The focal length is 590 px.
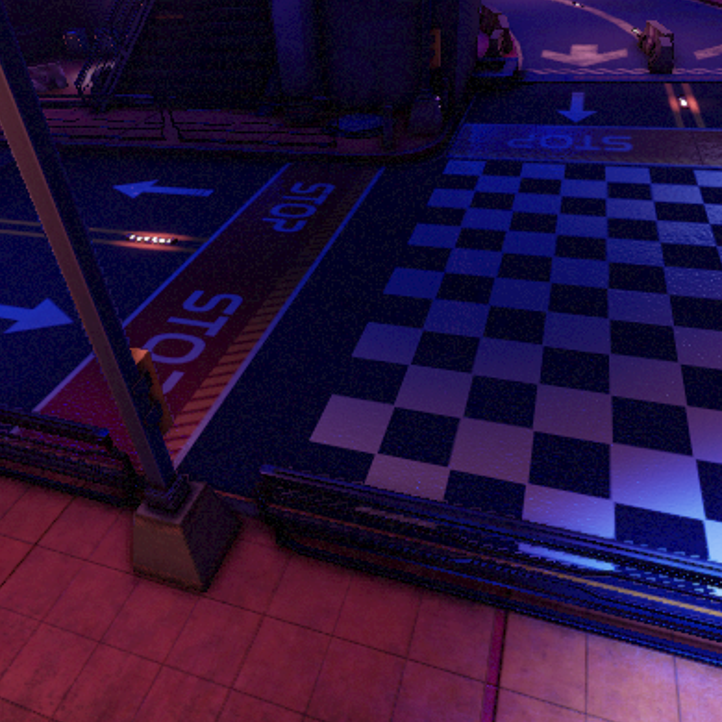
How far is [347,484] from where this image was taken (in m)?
5.28

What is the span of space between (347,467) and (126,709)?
341 centimetres

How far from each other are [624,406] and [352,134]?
11484 millimetres

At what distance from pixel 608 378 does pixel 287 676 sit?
5.75 m

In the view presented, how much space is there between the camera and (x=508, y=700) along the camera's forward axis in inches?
199

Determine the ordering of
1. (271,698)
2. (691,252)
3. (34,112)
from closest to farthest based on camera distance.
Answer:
(34,112)
(271,698)
(691,252)

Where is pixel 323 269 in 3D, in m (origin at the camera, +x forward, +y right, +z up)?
(11.19, -0.76, 1.74)

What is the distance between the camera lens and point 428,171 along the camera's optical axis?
14.6m

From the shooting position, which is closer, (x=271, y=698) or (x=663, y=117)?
(x=271, y=698)

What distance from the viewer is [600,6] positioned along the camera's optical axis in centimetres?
2975

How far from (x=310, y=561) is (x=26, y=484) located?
12.3 feet

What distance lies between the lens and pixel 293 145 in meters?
16.1

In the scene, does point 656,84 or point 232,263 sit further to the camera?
point 656,84

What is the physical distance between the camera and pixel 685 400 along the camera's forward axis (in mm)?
8015

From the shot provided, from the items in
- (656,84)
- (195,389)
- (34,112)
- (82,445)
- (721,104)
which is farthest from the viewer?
(656,84)

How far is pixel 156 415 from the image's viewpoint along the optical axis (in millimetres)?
5175

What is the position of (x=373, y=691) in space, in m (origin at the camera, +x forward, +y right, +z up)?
(5.14, 0.08, -2.84)

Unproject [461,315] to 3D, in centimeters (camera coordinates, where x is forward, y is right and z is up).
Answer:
(977, 161, 74)

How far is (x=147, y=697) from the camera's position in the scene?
5.15m

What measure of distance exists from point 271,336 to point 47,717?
5.89 meters

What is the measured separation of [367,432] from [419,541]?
175 cm

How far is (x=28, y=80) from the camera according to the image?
11.2 ft

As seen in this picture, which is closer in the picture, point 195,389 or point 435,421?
point 435,421
